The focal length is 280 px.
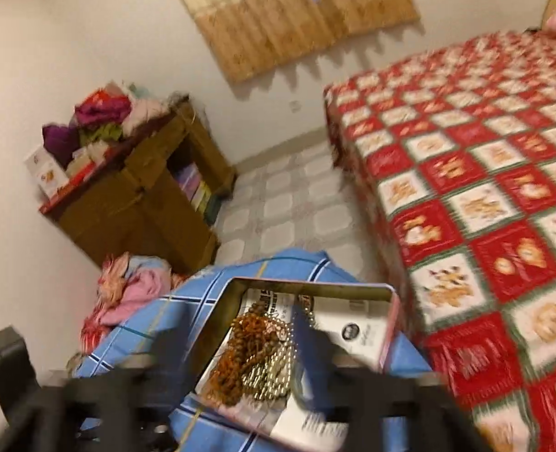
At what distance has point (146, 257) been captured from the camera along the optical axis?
125.5cm

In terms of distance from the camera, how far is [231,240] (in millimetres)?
1613

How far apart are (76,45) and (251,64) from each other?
1.459m

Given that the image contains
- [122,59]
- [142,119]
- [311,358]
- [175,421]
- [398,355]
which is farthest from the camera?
[122,59]

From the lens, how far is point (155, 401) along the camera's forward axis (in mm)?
58

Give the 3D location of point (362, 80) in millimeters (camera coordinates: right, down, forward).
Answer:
(339, -553, 943)

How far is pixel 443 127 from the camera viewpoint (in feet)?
1.575

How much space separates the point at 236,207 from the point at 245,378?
167.9 centimetres

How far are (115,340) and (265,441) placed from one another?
33.6 cm

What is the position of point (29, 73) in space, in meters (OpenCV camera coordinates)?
(-1.499, -1.008, 1.032)

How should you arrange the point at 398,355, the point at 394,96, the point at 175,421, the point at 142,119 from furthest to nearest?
the point at 142,119 > the point at 394,96 > the point at 175,421 > the point at 398,355

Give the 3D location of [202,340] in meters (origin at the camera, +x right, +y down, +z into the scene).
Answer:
(-0.083, 0.131, 0.293)

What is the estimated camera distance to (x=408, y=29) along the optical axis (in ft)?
4.922

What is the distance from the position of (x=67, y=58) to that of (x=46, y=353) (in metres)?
1.992

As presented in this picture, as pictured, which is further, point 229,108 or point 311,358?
point 229,108

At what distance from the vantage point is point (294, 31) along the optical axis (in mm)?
1543

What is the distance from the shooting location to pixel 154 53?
5.353 feet

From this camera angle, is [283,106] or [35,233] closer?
[35,233]

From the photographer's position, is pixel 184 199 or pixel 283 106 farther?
pixel 283 106

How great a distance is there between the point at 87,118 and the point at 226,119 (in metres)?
1.068

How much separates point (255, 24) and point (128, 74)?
1.021 metres

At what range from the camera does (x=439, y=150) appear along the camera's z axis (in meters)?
0.432

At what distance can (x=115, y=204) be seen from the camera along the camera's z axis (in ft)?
3.551
